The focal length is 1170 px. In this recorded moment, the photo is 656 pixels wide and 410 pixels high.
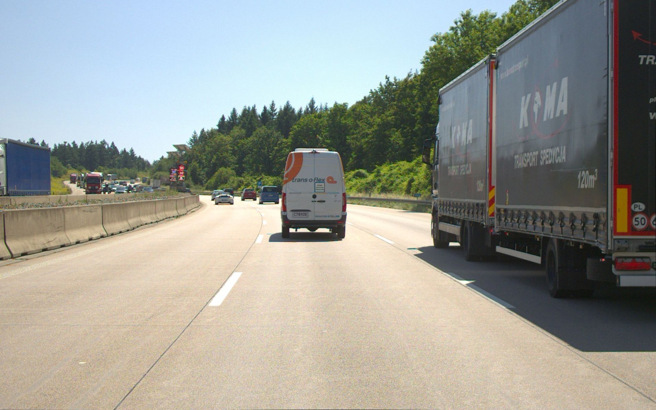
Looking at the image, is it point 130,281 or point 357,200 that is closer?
point 130,281

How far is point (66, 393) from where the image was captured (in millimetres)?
8793

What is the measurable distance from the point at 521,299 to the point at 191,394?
8.91 meters

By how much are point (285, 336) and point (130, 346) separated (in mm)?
1734

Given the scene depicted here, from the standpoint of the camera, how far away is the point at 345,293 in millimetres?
17476

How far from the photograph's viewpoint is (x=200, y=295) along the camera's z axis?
56.2 feet

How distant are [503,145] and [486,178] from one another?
0.64 m

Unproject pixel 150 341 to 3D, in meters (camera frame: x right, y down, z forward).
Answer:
(-1.77, 1.41, 11.83)

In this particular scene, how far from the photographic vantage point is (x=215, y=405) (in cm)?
844

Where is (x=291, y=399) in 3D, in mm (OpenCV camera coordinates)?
(-252, 1443, 8545)

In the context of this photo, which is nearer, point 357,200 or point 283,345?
point 283,345

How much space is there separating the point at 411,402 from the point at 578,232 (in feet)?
23.1

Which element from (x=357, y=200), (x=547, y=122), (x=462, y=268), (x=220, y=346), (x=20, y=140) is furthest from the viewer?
(x=20, y=140)

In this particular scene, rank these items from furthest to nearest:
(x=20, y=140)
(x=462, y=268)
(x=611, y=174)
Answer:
(x=20, y=140)
(x=462, y=268)
(x=611, y=174)

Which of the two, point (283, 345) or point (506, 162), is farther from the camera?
point (506, 162)

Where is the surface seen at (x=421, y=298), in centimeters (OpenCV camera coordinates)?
(138, 139, 1684)

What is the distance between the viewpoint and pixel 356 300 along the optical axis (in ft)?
54.2

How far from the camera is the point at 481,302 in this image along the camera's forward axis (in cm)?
1618

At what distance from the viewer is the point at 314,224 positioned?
33148 millimetres

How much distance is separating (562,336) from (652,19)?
11.3 feet

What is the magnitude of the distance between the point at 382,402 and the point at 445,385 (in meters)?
0.92

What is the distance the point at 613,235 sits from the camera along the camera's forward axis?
43.5ft

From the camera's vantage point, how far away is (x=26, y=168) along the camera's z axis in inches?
2479
